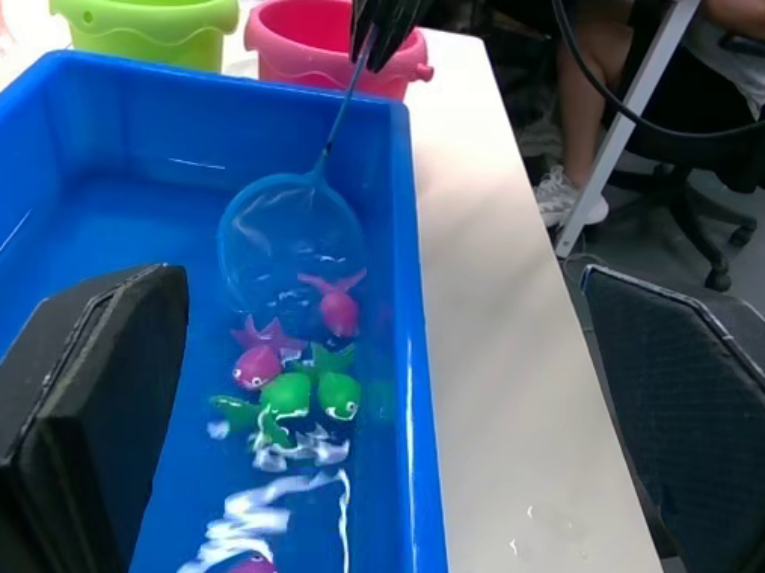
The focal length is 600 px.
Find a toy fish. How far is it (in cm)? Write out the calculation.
Location: (302, 392)
Edge pixels: (232, 428), (308, 403)
Span in the image = √((308 − 232)² + (428 − 403)²) = 80 px
Physical span ≈ 3.1 cm
Distance = focal length × physical span ÷ span in the image = 600 × 3.1 ÷ 80 = 23.2 cm
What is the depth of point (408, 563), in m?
0.15
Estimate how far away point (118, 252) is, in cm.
30.7
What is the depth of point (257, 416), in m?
0.23
